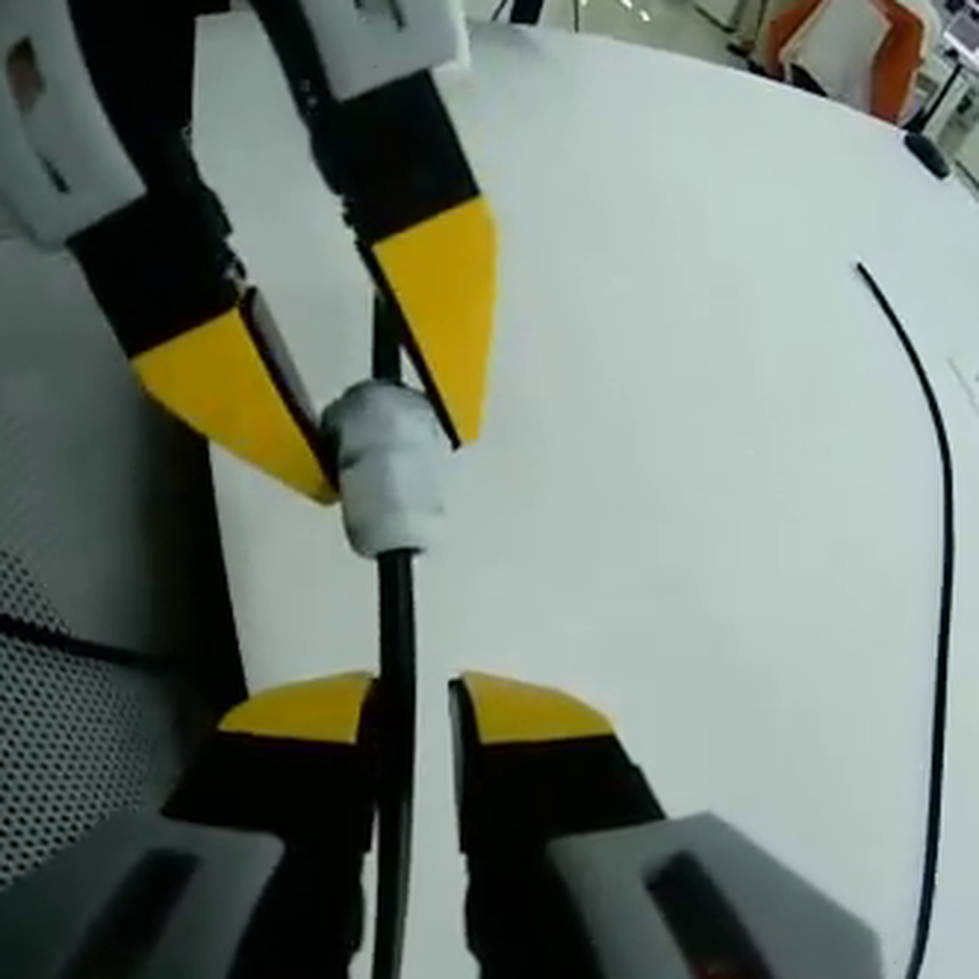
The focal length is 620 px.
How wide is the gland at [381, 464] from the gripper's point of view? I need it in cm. 2.0
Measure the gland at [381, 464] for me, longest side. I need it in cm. 3.2
